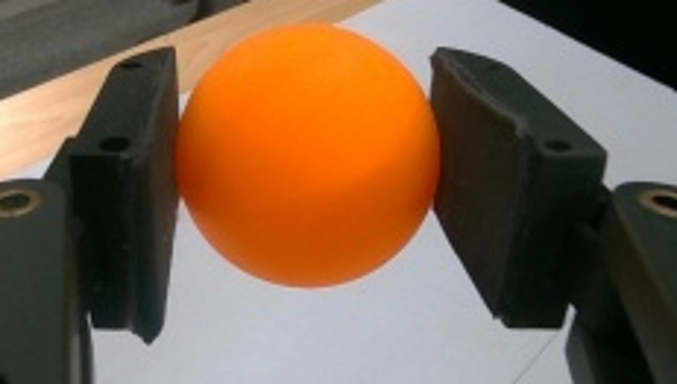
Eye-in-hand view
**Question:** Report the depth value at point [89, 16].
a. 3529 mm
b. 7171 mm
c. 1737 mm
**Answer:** c.

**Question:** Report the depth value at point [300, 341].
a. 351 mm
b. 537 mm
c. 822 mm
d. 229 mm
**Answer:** a.

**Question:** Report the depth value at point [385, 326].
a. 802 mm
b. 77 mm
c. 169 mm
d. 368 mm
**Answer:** d.

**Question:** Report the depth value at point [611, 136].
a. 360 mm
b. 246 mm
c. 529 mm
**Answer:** c.

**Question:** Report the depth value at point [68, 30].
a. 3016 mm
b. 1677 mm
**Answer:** b.

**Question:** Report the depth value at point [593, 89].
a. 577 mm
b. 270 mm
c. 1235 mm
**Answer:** a.

